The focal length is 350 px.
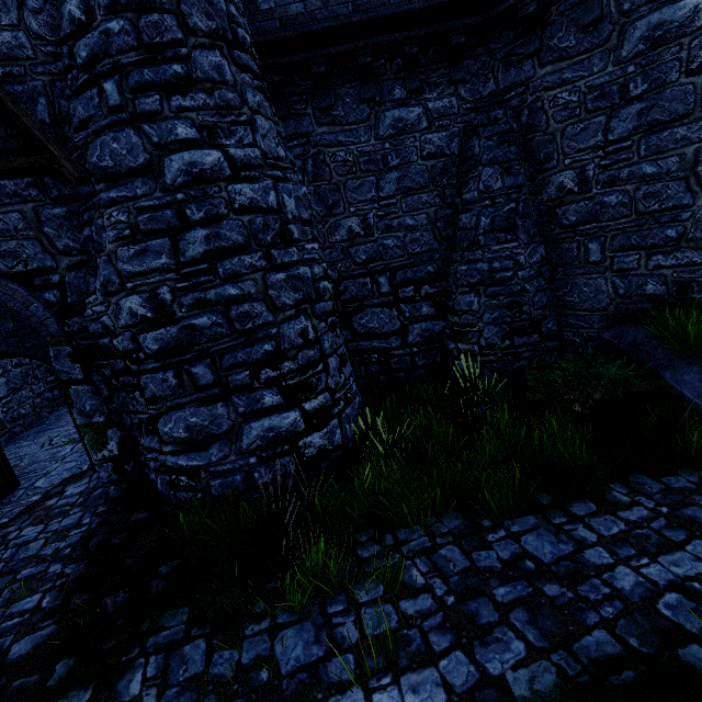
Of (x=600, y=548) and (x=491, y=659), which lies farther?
(x=600, y=548)

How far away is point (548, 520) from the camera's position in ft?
13.8

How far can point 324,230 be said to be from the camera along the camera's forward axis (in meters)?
8.69

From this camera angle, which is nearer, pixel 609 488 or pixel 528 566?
pixel 528 566

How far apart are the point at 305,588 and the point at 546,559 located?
2.60 metres

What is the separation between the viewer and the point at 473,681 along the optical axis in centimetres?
279

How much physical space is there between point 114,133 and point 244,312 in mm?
3040

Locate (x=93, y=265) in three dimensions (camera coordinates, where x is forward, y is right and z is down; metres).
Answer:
(5.68, -4.16, -1.38)

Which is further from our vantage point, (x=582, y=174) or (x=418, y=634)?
(x=582, y=174)

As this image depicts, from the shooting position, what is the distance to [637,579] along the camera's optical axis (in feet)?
10.9

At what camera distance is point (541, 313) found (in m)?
7.76

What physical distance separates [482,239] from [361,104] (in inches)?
162

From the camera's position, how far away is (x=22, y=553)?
5.28 meters

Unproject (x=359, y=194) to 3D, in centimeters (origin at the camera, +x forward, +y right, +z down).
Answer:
(847, 20, -377)

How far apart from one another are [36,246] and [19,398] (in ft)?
27.6

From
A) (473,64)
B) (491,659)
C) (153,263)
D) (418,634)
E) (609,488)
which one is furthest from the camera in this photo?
(473,64)

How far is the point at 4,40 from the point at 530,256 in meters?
9.50

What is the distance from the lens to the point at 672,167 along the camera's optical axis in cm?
634

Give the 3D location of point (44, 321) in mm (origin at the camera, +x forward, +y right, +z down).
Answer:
(5676, -4957, -470)

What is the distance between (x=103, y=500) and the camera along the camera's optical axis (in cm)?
618

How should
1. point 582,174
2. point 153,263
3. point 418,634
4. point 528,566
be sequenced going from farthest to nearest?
point 582,174 → point 153,263 → point 528,566 → point 418,634

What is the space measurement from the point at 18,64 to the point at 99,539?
689 centimetres

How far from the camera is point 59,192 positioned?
5449mm
